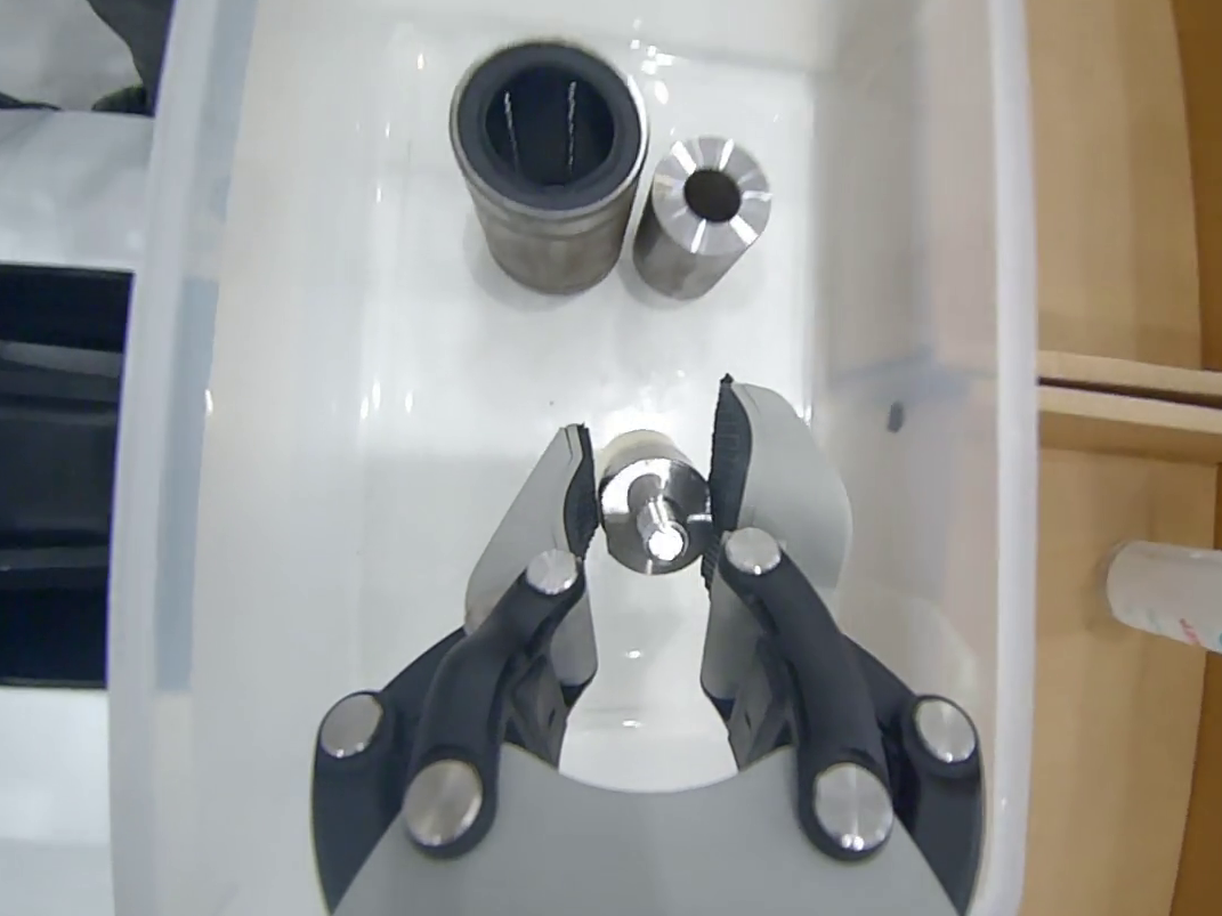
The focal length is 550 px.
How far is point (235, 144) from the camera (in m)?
0.118
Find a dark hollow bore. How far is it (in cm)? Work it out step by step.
Pixel: (714, 197)
Edges: (691, 174), (733, 216)
Size in the image = √((733 - 691)² + (216 - 174)²) = 59 px
True size ≈ 1.9 cm
Distance from the camera = focal length · true size / size in the image = 550 · 1.9 / 59 = 17.7 cm
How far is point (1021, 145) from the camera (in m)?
0.135
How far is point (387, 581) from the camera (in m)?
0.195
